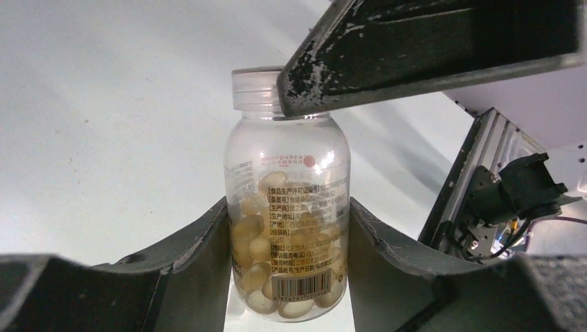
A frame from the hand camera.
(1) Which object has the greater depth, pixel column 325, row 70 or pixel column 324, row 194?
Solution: Pixel column 324, row 194.
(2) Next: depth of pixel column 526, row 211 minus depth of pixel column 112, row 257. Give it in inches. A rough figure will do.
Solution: 4 in.
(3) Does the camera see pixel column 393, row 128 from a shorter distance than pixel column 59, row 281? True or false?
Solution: False.
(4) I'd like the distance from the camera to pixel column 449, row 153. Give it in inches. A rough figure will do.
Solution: 23 in.
